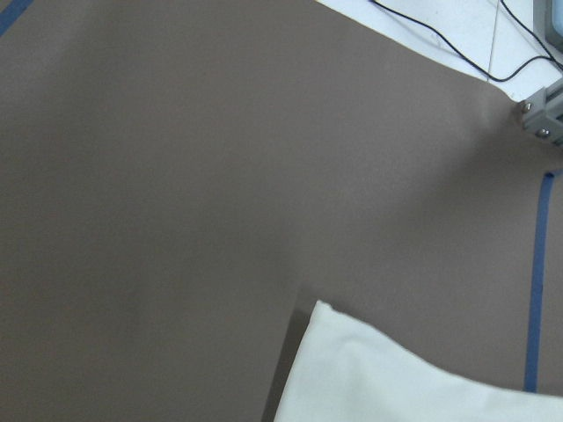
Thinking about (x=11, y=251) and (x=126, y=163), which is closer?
(x=11, y=251)

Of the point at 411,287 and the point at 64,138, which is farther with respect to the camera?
the point at 411,287

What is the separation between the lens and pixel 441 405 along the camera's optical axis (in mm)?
269

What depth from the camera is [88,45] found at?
27.3cm

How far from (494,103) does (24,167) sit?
374 millimetres

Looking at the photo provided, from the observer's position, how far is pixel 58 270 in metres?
0.229

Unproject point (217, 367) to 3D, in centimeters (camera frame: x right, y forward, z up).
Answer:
(-3.7, 23.7, -8.9)

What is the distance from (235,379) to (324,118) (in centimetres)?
19.3

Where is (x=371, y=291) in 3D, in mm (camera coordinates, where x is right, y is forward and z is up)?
(61, 280, -53)

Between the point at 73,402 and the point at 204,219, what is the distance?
0.400 feet

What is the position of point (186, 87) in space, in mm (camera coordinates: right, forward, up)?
(-66, 285, 88)

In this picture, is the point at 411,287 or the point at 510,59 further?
the point at 510,59

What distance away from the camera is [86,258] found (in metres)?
0.234

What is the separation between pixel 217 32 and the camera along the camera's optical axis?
0.306 meters

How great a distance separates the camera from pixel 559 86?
1.151 feet

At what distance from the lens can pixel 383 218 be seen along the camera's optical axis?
0.984 feet

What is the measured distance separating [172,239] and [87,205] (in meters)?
0.054

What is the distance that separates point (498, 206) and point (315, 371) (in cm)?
20.5

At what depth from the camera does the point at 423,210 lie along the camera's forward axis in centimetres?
31.2

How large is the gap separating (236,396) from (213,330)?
0.039 meters

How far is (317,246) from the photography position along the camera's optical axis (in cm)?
27.8

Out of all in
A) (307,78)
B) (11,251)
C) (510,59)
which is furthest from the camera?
(510,59)

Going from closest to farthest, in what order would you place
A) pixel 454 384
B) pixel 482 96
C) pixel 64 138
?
pixel 64 138 < pixel 454 384 < pixel 482 96
